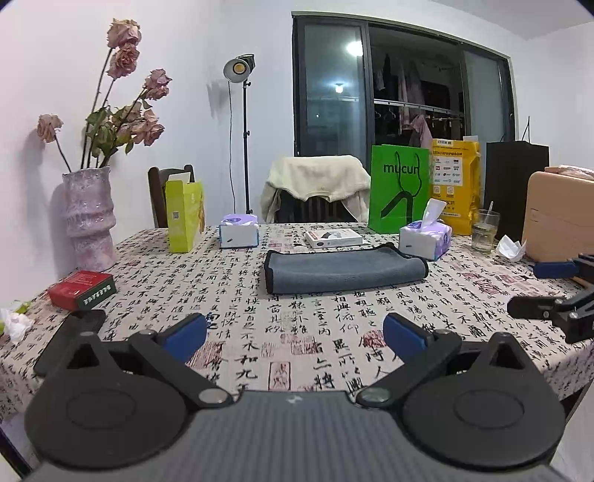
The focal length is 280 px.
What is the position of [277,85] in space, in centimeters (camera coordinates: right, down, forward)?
(-14.6, -128.4, 193.9)

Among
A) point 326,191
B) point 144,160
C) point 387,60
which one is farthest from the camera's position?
point 387,60

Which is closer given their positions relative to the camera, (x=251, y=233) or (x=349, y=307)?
(x=349, y=307)

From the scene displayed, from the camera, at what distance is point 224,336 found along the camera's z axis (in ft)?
1.103

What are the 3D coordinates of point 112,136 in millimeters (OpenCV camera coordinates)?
(-412, -249, 488)

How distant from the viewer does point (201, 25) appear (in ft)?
4.248

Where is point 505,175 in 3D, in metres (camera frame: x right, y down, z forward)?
(0.669, -0.227, 0.677)

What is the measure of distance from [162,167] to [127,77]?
1.492 ft

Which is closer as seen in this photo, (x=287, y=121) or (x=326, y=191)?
(x=326, y=191)

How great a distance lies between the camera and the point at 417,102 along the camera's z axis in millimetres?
2999

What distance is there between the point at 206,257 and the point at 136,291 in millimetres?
217

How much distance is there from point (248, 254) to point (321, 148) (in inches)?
73.11

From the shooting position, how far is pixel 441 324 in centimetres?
33.7

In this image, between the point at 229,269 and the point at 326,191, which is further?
the point at 326,191

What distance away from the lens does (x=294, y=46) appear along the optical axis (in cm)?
191.1

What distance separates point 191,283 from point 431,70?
4.000m

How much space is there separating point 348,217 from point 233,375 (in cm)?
149.5

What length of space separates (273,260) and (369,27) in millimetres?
2611

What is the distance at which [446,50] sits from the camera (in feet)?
6.836

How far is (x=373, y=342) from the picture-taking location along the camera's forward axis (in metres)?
0.319

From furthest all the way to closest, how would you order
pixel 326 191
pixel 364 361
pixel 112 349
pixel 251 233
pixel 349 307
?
pixel 326 191
pixel 251 233
pixel 349 307
pixel 364 361
pixel 112 349

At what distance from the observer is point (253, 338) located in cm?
33.3

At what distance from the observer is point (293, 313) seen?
39.2 centimetres
